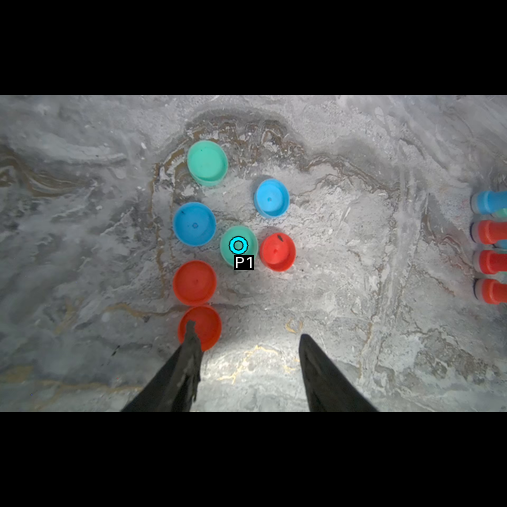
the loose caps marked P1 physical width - 27 mm.
